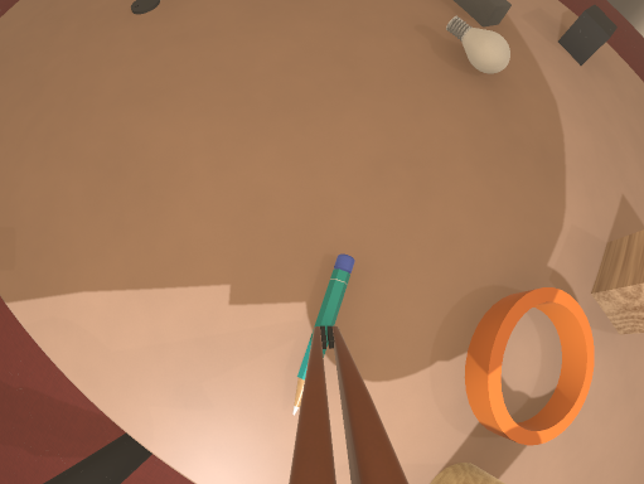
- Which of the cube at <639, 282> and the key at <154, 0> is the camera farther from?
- The key
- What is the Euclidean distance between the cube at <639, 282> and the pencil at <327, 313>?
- 8.2 in
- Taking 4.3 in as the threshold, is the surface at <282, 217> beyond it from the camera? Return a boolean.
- True
